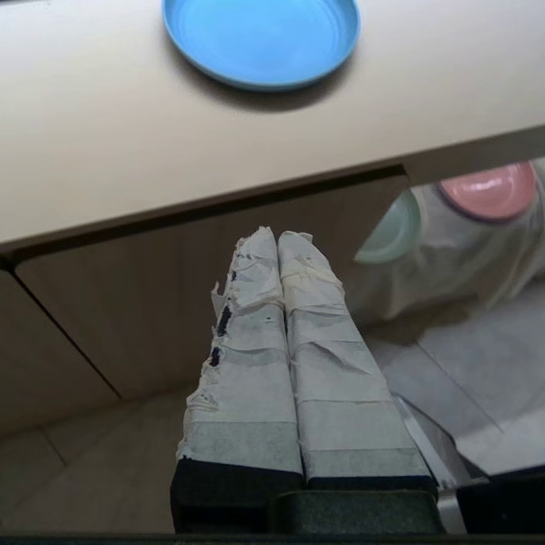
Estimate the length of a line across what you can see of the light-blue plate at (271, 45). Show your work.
True span ~ 17.6 cm
Edges: (176, 45), (353, 45)
Span in the image = 353 - 176 = 177 px
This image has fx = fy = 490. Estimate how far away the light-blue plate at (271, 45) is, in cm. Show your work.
Distance from the camera = focal length * true span / span in the image = 490 * 17.6 / 177 = 48.7 cm
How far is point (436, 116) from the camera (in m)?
0.487
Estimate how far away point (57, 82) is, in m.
0.469
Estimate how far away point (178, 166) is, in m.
0.443
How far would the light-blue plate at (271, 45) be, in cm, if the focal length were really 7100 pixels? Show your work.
Distance from the camera = focal length * true span / span in the image = 7100 * 17.6 / 177 = 706.0 cm
